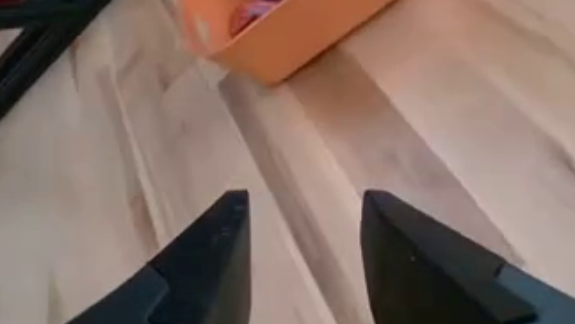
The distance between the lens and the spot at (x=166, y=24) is 490 millimeters.
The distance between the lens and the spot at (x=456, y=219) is 272 millimeters.
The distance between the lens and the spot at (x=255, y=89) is 387 millimeters.
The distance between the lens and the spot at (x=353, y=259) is 296 millimeters.
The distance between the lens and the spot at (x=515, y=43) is 287 millimeters.
